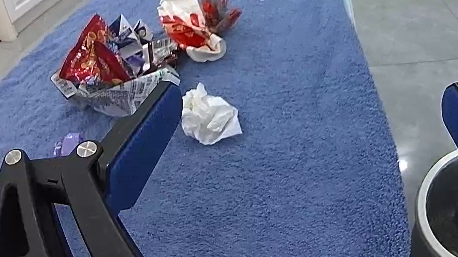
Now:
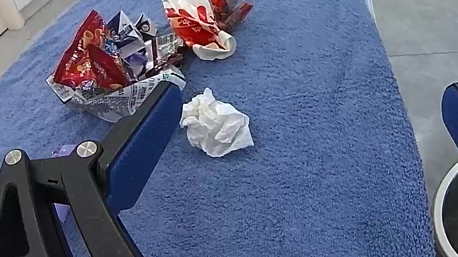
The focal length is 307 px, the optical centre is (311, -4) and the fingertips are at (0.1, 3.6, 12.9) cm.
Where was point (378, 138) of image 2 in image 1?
[354, 126]
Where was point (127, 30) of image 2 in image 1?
[127, 33]
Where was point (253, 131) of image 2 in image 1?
[242, 122]
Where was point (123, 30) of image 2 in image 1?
[123, 32]
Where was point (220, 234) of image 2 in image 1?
[211, 212]
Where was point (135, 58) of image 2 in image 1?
[133, 59]
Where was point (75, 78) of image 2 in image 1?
[79, 74]
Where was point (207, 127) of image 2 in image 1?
[200, 117]
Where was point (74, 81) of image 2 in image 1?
[78, 77]
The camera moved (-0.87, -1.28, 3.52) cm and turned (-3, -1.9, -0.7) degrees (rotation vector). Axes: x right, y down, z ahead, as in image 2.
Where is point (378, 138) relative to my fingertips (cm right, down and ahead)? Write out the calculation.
In image 1: (354, 126)
Lens distortion: too large to triangulate
Depth ≈ 24.3 cm
Right of the camera ≈ 5.8 cm
Down from the camera ≈ 12.4 cm
From the fingertips = (right, down, depth) − fingertips = (5.8, 12.4, 24.3) − (0.1, 3.6, 12.9) = (5.7, 8.8, 11.4) cm
Would closing now pinch that exact spot? no
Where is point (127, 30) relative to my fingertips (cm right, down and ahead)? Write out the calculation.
In image 1: (127, 33)
Lens distortion: large, but it has little effect on this depth
Corrected for the turn = (127, 33) rotated by (3, 1.9, 0.7) degrees = (141, 14)
Shift in y = 14 − 30 = -16 px
Pixels from centre = 14 − (-4) = 18 px
Depth = (focal length × move down − pixels from centre × move ahead) / shift = (307 × (-1.28) − 18 × 3.52) / (-16) = (-392.96 − 63.36) / (-16) = -456.32 / (-16) = 28.5 cm
Right of the camera ≈ -19.7 cm
Down from the camera ≈ 3.7 cm
From the fingertips = (right, down, depth) − fingertips = (-19.7, 3.7, 28.5) − (0.1, 3.6, 12.9) = (-19.8, 0.1, 15.6) cm
Would closing now pinch that exact spot? no
